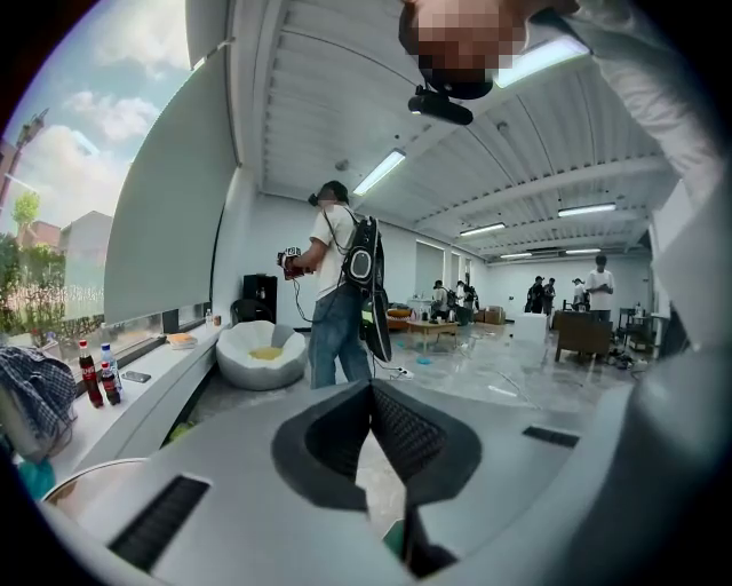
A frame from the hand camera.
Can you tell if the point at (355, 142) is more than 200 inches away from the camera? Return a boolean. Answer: False
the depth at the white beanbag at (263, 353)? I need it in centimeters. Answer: 144.3 centimeters
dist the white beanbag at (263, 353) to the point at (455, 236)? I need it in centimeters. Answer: 551.0 centimeters
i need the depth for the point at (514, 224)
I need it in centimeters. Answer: 348.7 centimeters
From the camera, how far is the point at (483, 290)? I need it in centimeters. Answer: 499.1 centimeters
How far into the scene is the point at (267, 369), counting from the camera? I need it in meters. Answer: 1.198 meters
